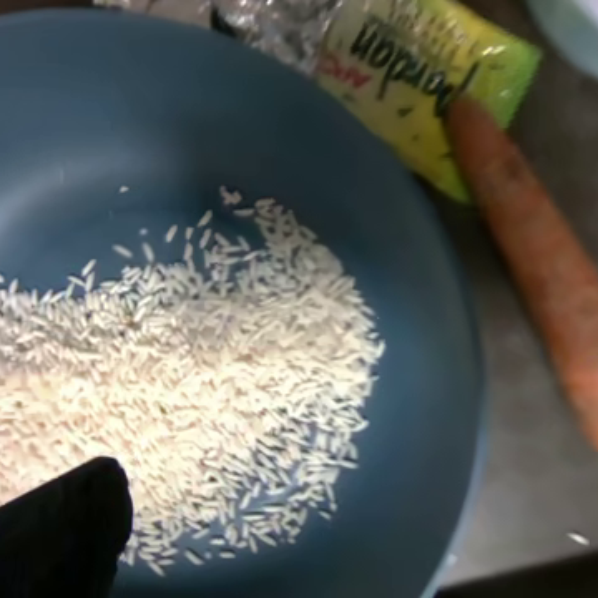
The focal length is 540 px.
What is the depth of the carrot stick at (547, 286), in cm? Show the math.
Actual size ≈ 2.4 cm
Edge pixels: (523, 300), (592, 261)
Size in the image = sqrt((592 - 523)^2 + (300 - 261)^2) = 79 px
Distance from the camera = focal length * actual size / size in the image = 540 * 2.4 / 79 = 16.4 cm
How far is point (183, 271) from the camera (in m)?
0.180
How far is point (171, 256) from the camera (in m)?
0.181
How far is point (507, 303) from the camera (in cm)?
19.0
